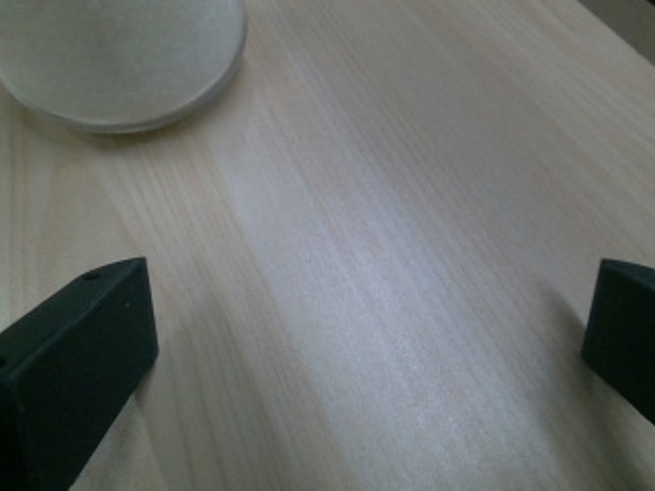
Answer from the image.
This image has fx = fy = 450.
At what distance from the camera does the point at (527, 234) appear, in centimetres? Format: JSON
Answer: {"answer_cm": 14.7}
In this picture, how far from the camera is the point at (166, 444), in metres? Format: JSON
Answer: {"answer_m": 0.114}
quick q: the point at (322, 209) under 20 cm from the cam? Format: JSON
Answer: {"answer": true}
